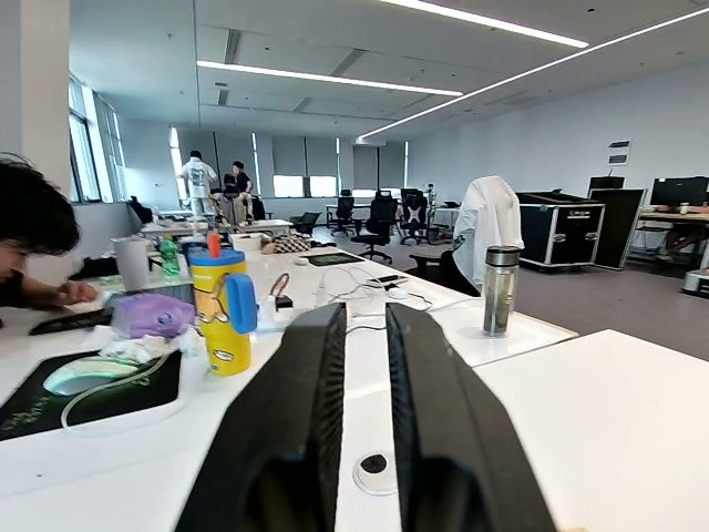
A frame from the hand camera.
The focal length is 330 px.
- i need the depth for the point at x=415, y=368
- 6.7 cm
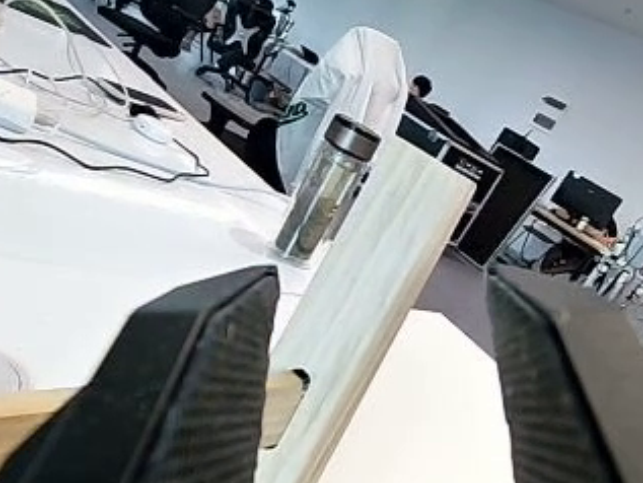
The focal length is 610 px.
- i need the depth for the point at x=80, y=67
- 107.6 cm
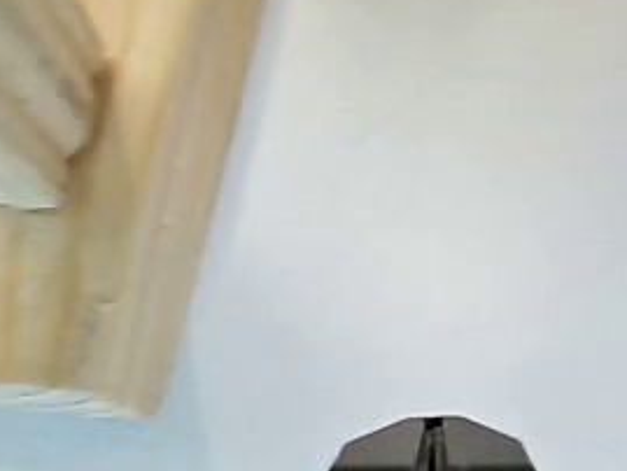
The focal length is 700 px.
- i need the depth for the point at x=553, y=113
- 16.9 cm
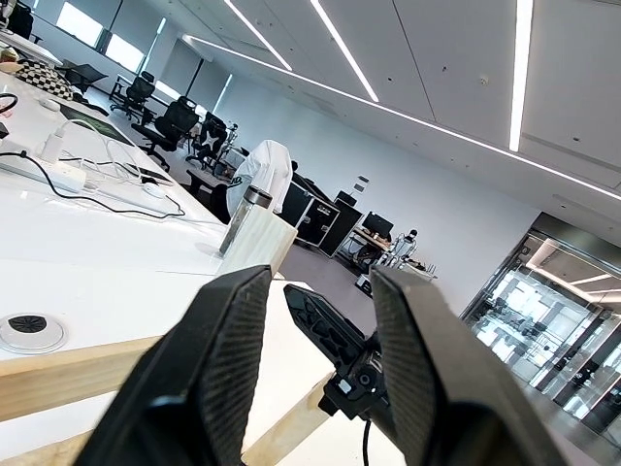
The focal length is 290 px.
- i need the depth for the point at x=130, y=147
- 117.8 cm
